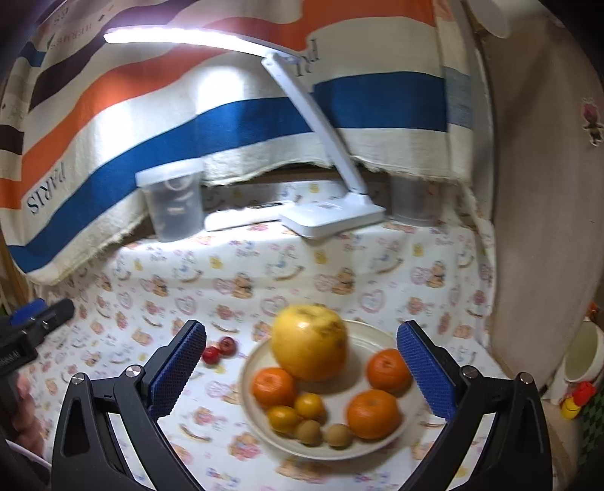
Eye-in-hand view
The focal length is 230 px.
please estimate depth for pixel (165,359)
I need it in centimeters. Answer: About 7.0 centimeters.
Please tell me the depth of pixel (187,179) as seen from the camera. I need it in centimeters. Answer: About 27.0 centimeters.
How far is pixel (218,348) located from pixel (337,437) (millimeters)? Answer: About 191 millimeters.
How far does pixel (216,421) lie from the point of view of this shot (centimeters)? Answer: About 18.6 centimeters.
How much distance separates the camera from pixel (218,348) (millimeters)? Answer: About 274 millimeters.
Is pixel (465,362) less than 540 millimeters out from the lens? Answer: Yes.
